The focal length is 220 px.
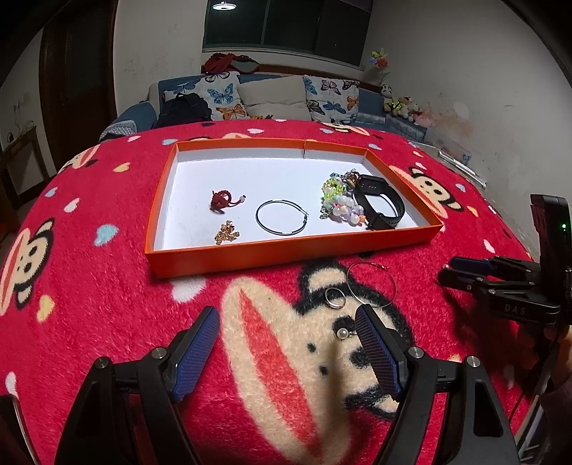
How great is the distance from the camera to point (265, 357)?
125mm

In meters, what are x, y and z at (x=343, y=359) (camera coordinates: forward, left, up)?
(0.129, -0.037, -0.073)

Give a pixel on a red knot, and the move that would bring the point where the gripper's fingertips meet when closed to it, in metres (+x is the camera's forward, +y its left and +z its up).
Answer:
(223, 200), offset (0.069, 0.060, 0.081)

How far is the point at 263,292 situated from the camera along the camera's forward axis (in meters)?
0.156

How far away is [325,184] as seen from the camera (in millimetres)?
258

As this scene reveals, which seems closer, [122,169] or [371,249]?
[371,249]

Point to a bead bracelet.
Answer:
(339,200)

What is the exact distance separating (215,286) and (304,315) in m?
0.067

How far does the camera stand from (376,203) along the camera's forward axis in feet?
0.859

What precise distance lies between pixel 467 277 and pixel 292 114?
175.0 cm

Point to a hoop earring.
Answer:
(282, 221)

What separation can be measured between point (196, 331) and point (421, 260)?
0.735 feet

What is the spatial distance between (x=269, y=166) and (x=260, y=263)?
16.2cm

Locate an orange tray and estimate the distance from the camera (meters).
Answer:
(286,252), 0.161 meters

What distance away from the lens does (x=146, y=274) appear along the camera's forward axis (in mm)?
149

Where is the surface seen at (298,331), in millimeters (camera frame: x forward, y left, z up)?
(139, -8, -55)

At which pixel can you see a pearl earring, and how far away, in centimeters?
(343, 333), 13.8 centimeters

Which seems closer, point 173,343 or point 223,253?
point 173,343

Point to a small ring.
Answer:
(336,297)

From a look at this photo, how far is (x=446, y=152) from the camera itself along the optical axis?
4.573 feet

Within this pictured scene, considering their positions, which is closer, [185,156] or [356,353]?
[356,353]

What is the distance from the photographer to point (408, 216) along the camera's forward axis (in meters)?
0.258

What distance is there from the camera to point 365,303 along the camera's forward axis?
159mm
